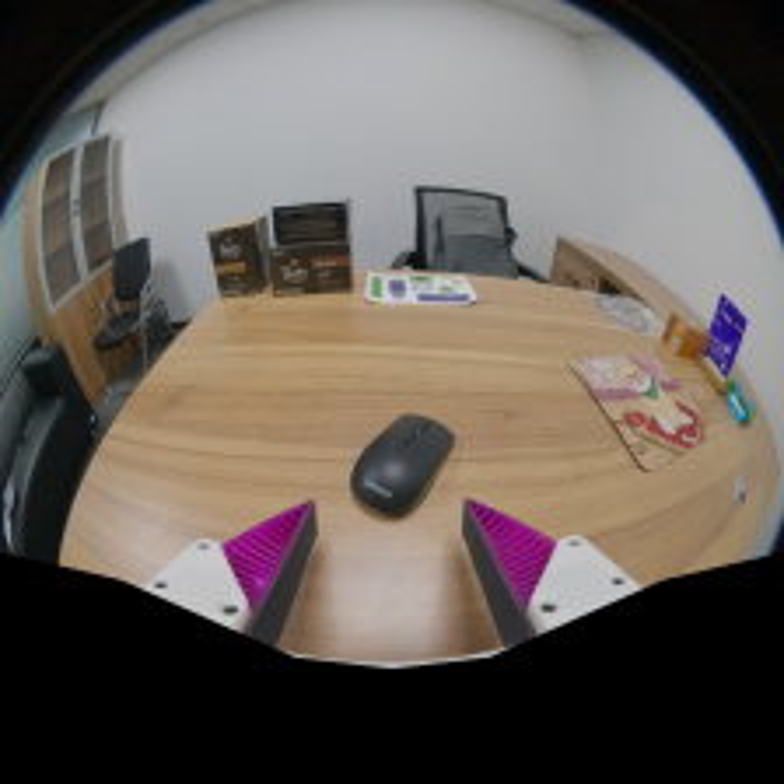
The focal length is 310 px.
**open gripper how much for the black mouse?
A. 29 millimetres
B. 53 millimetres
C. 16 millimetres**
B

